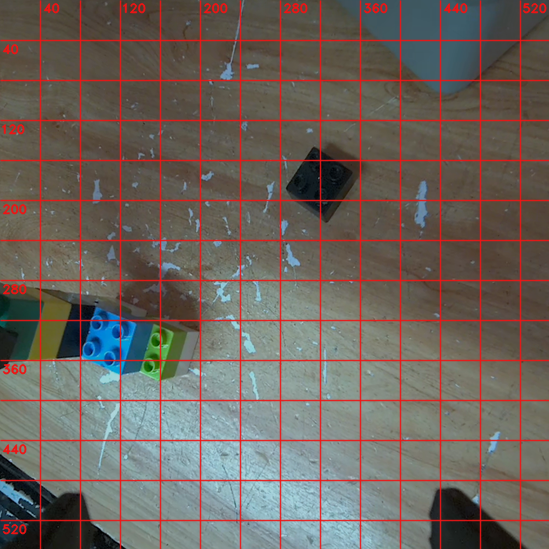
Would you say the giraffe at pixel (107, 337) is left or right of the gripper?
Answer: Left.
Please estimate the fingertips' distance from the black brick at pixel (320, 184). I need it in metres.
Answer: Around 0.192 m.
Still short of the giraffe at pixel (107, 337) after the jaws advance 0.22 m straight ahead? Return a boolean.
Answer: False
